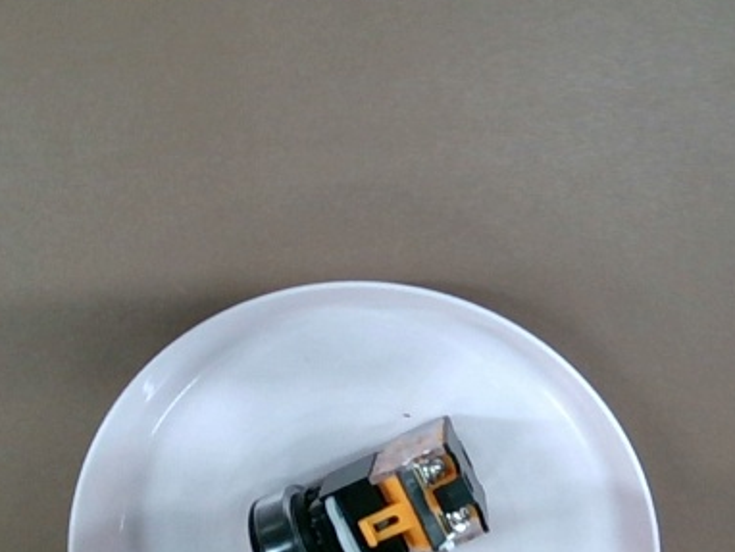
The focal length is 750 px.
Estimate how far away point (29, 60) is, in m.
0.230
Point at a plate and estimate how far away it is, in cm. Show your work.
Position in the image: (303, 377)
Edges: (70, 532), (658, 548)
Apparent span = √((658 - 70)² + (548 - 532)²) = 588 px
Physical span ≈ 18.3 cm
Depth = focal length × physical span / apparent span = 750 × 18.3 / 588 = 23.3 cm
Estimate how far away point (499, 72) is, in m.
0.226
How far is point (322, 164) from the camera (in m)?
0.232
